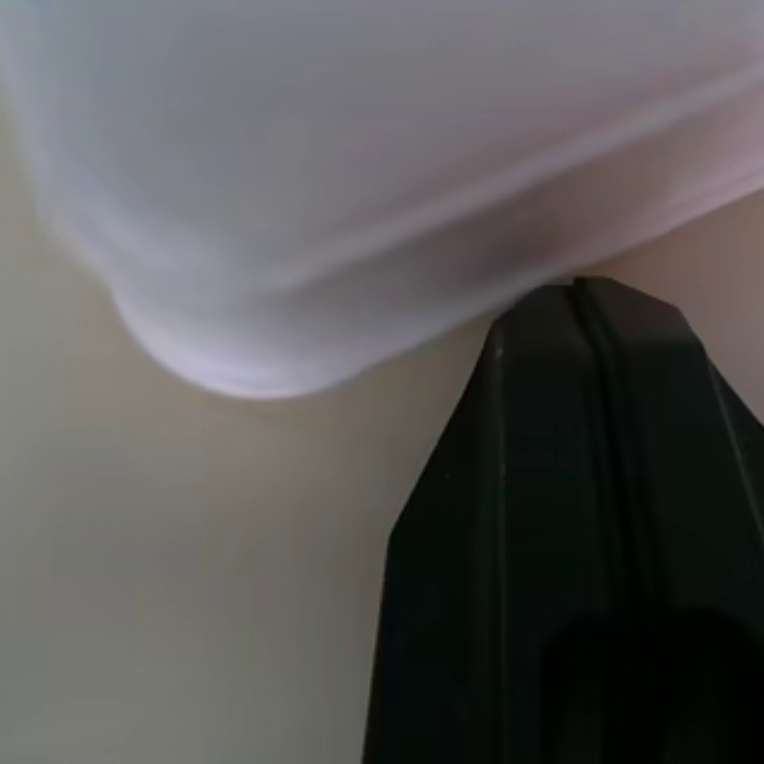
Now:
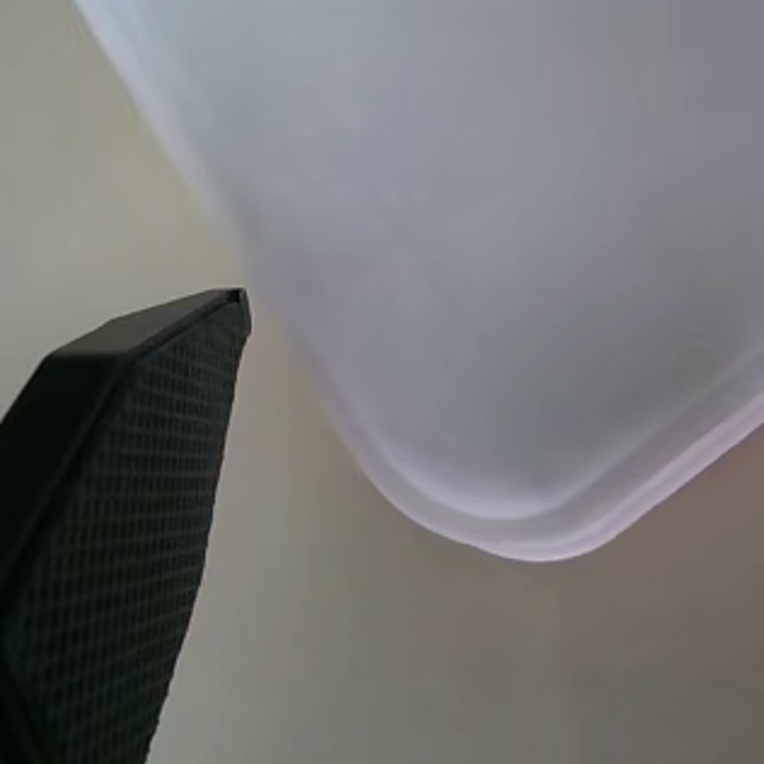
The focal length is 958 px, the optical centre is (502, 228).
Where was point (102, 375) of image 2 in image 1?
on the gripper
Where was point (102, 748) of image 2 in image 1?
on the gripper
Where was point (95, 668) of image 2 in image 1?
on the gripper
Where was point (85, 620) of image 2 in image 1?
on the gripper
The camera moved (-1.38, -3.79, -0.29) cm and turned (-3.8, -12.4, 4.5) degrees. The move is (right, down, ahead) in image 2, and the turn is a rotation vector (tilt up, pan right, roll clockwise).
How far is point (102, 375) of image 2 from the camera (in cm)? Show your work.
Same point in image 1: it moves with the camera, so can't triangulate
Depth ≈ 7.0 cm
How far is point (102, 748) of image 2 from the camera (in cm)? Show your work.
Same point in image 1: it moves with the camera, so can't triangulate
Depth ≈ 6.5 cm
